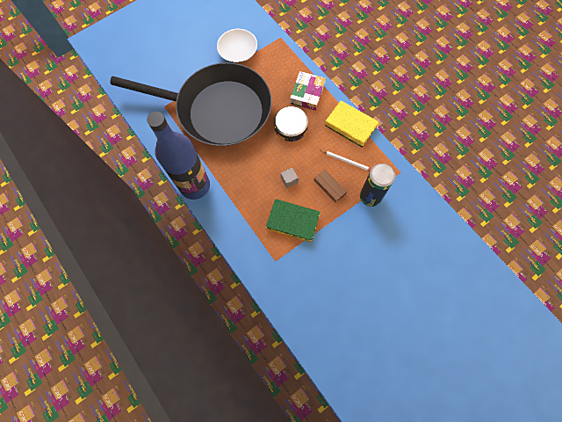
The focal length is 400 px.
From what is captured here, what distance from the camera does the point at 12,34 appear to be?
7.448ft

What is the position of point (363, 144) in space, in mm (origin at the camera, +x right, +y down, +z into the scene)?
(207, -165, 991)

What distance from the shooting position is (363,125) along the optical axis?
985 millimetres

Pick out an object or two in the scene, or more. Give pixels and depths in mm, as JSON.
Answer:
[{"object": "sponge", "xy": [292, 220], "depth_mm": 912}, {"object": "bowl", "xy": [237, 45], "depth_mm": 1096}, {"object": "box", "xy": [307, 90], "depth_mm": 1018}]

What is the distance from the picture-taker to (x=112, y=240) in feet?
2.857

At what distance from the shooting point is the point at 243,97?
104.3 centimetres

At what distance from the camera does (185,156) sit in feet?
2.562

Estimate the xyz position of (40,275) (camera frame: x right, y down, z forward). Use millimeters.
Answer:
(-1103, 296, 1827)

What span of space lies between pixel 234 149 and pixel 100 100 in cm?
146.7

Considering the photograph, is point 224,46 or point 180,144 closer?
point 180,144

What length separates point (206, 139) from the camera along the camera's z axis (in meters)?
1.006

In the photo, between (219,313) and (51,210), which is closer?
(51,210)

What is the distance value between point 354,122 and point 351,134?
0.035 m

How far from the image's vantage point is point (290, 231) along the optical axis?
90.3 centimetres

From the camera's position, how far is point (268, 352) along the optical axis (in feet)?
5.589

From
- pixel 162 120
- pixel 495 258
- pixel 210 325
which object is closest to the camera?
pixel 162 120

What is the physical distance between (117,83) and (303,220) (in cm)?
57.3

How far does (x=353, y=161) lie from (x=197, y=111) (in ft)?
1.385
